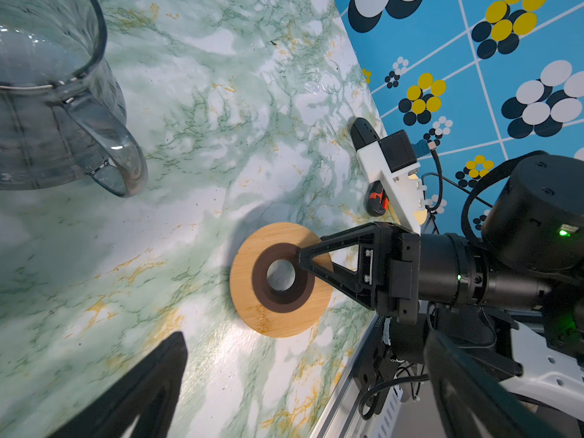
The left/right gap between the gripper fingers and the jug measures 5 inches left.
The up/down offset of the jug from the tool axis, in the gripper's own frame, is 3 inches up.
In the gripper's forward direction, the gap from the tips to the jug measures 2 inches.
